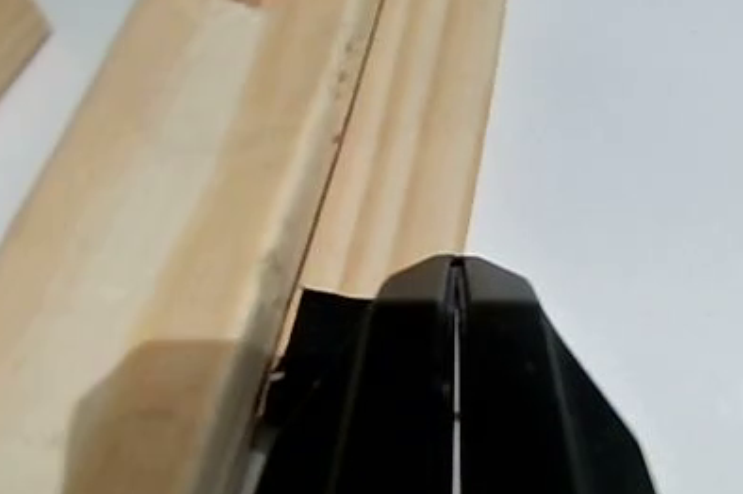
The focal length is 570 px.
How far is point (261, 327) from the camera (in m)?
0.087
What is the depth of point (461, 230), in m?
0.112
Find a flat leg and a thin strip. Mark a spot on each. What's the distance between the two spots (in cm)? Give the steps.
Flat leg: pixel (174, 206), depth ~ 9.1 cm
Thin strip: pixel (436, 34), depth ~ 13.1 cm
Offset in the image plane ~ 5.8 cm
Depth offset = 13.1 - 9.1 = 4.0 cm
Distance = sqrt(offset in the image plane**2 + depth offset**2) = sqrt(5.8**2 + 4.0**2) = 7.0 cm
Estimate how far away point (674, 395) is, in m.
0.114
